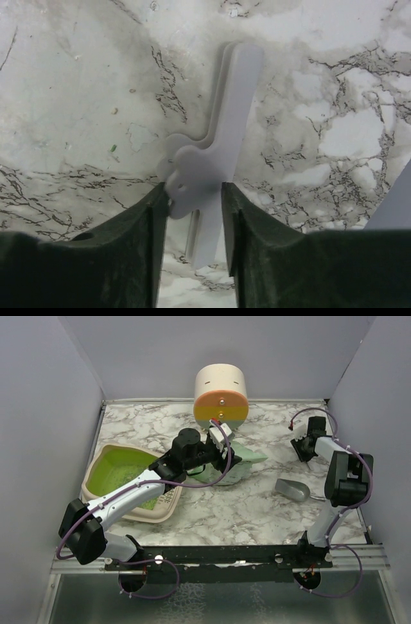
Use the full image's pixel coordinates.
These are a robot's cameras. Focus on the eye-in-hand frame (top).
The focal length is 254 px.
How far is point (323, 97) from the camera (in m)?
0.16
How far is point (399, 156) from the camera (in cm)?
20.4
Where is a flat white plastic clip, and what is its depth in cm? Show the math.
Pixel: (215, 154)
Edges: (166, 142), (237, 159)
Size in pixels = sqrt((237 - 166)^2 + (159 - 142)^2) = 73 px
Physical size: about 4.5 cm
Distance = focal length * physical size / size in pixels = 254 * 4.5 / 73 = 15.7 cm
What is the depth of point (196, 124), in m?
0.15
